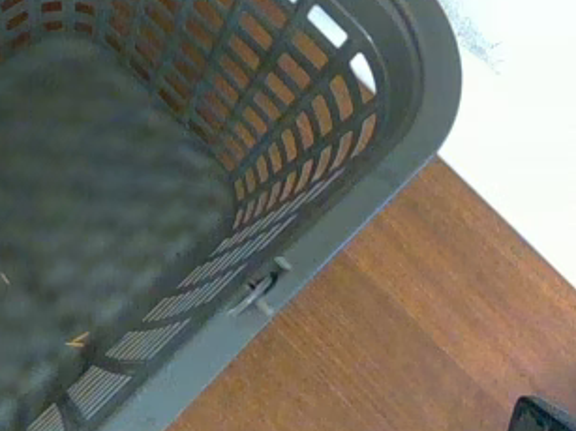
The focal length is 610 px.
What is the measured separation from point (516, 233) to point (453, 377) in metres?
0.16

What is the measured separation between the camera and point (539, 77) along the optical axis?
1.646 feet

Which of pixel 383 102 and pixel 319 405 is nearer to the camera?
pixel 383 102

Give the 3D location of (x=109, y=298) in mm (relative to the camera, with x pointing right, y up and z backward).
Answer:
(-138, -64, -456)

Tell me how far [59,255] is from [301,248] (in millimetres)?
275

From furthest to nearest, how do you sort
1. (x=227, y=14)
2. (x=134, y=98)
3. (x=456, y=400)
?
(x=456, y=400) → (x=134, y=98) → (x=227, y=14)

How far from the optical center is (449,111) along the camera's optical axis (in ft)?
0.94

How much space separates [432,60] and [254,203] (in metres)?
0.20

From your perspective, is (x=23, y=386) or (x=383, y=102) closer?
(x=383, y=102)

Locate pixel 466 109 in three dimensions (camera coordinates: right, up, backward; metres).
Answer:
(0.158, 0.096, -0.575)

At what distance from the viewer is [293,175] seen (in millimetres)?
413

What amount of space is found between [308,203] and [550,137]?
33.3 cm

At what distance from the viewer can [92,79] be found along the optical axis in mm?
495

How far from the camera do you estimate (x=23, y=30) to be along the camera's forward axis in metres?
0.46

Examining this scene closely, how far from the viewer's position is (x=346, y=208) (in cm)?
25.6

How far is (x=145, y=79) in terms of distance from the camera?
50.0cm

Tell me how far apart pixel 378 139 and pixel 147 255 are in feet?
0.80

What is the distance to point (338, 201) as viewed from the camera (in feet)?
0.84

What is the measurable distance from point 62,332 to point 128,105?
193 millimetres

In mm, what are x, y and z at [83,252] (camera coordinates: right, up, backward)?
(-159, -28, -458)

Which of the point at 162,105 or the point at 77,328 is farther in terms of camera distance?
the point at 162,105

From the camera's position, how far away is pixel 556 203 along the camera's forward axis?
0.59 m

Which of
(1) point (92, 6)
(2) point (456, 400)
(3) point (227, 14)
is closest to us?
(3) point (227, 14)
